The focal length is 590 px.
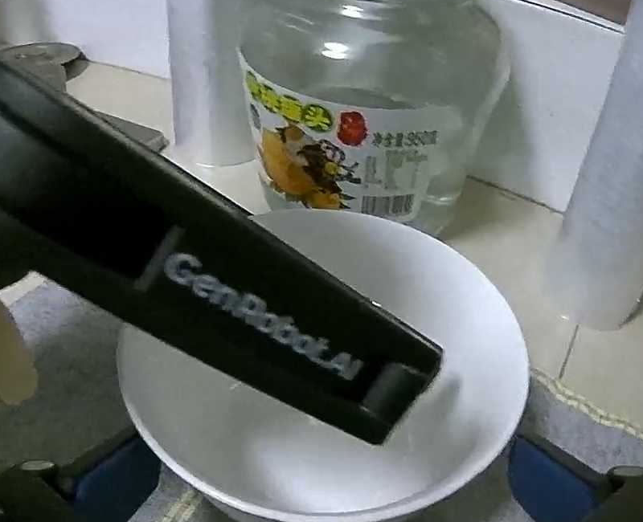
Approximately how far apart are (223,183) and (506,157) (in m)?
0.15

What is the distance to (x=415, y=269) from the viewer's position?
0.18 m

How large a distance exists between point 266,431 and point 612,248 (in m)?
0.15

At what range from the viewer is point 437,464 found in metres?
0.16

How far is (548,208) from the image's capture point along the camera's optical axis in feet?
1.02

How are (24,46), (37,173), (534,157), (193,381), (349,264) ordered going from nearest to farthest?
(37,173) < (193,381) < (349,264) < (534,157) < (24,46)

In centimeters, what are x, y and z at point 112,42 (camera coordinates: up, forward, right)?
(17.0, 42.2, -16.2)

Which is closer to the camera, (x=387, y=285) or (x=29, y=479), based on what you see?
(x=29, y=479)

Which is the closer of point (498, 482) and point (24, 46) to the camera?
point (498, 482)

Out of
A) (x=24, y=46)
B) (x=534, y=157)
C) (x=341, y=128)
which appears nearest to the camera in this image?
(x=341, y=128)

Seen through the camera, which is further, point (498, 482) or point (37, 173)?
point (498, 482)

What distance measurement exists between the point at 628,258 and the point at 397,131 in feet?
0.35

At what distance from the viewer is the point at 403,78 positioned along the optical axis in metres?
0.21

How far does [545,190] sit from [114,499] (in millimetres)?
273

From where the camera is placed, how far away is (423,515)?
0.17 metres

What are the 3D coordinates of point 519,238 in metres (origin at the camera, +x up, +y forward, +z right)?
(0.012, 0.287, 0.099)

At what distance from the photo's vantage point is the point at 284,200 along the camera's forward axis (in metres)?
0.26

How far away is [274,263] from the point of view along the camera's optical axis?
7.8 centimetres

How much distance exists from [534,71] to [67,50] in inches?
14.13

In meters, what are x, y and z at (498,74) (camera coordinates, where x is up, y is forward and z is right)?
(0.080, 0.237, 0.074)

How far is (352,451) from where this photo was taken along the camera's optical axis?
186mm

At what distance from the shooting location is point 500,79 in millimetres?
240

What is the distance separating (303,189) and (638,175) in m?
0.13
